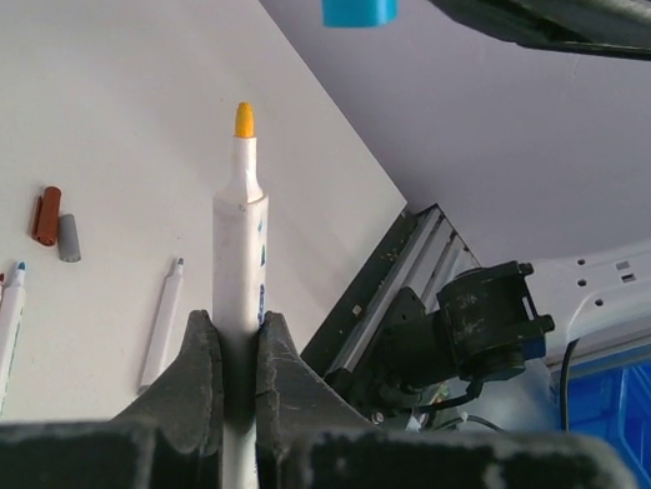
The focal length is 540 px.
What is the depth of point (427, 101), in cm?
68.8
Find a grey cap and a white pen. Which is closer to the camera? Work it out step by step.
Grey cap: at (69, 230), depth ≈ 35.2 cm
White pen: at (10, 315), depth ≈ 30.2 cm
Comparison: 30.2 < 35.2
Closer to the camera: white pen
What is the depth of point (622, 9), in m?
0.099
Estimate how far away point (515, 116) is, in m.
0.658
